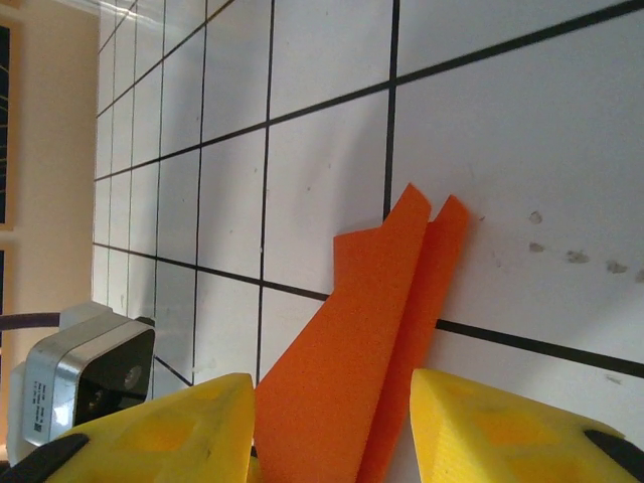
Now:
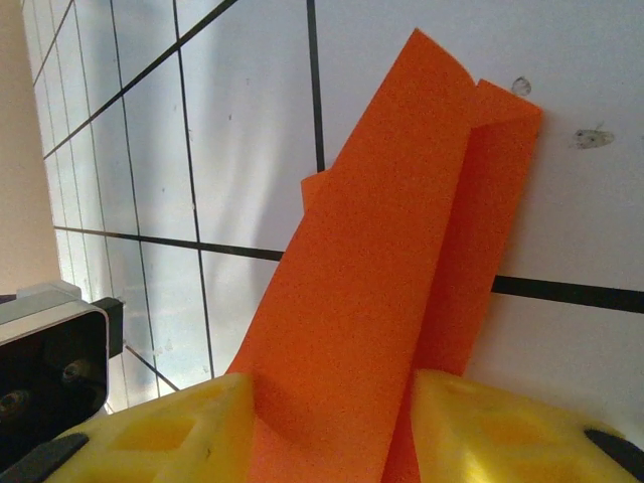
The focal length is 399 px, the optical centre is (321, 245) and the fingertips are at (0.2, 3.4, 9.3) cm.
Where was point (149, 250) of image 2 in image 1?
[205, 279]
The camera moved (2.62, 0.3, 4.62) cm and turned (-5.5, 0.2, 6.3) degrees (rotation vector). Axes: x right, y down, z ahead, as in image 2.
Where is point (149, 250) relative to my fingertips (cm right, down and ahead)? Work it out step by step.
Match in image 1: (205, 279)
Lens distortion: small
Without the rotation = (205, 279) rotated by (5.5, -0.2, -6.3) degrees = (206, 253)
Shift in x = 206 - 149 = 57 px
Pixels from centre = 206 - 321 = -115 px
Depth = (focal length × move right - pixels from centre × move ahead) / shift = (399 × 2.62 - (-115) × 4.62) / 57 = (1045.38 - (-531.3)) / 57 = 1576.68 / 57 = 27.7 cm
Right of the camera = (x - centre x) × depth / focal length = (149 - 321) × 27.7 / 399 = -11.9 cm
Down from the camera = (y - centre y) × depth / focal length = (250 - 245) × 27.7 / 399 = 0.3 cm
Offset = (right, down, depth) - fingertips = (-11.9, 0.3, 27.7) - (0.2, 3.4, 9.3) = (-12.1, -3.1, 18.4) cm
Between the fingers? no
